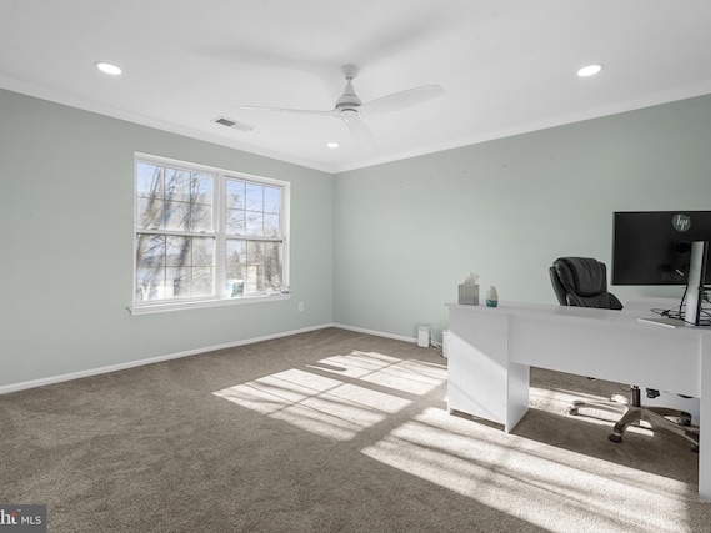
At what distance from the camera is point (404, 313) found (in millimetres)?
5046

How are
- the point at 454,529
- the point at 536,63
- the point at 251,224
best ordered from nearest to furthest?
the point at 454,529, the point at 536,63, the point at 251,224

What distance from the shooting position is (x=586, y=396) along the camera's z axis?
304cm

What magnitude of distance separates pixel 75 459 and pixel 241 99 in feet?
9.75

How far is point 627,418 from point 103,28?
419cm

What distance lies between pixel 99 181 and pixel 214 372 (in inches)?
85.3

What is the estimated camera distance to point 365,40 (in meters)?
2.42

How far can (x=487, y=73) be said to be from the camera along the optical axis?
284 cm

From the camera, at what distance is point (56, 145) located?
3.31 metres

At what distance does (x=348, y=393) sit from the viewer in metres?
3.10

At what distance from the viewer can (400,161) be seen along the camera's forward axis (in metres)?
5.05

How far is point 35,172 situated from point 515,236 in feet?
15.3

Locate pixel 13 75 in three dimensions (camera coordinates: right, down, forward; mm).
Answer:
(-2770, -1549, 2991)

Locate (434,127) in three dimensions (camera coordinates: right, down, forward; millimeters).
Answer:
(880, -1545, 4051)

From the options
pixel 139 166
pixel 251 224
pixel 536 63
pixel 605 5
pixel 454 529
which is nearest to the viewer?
pixel 454 529

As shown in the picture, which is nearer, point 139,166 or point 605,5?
point 605,5

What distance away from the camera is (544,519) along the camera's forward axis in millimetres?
1598

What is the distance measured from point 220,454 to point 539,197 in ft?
12.3

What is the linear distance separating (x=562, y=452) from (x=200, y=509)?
6.55ft

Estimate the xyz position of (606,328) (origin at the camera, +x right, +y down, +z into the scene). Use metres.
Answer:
(1.40, 0.35, 2.01)

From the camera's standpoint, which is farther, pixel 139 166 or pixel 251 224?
pixel 251 224

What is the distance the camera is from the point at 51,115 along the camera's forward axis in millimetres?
3281

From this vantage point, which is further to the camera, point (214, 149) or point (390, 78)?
point (214, 149)
